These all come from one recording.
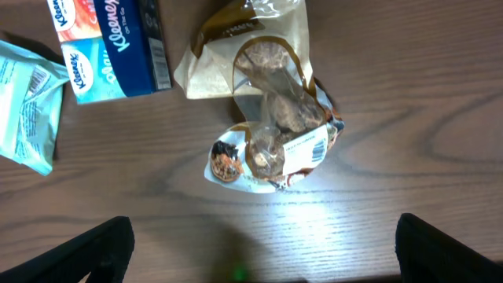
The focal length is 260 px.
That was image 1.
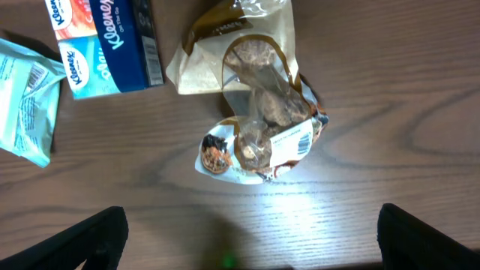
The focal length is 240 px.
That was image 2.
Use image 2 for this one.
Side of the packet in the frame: left.
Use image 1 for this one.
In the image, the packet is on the left.
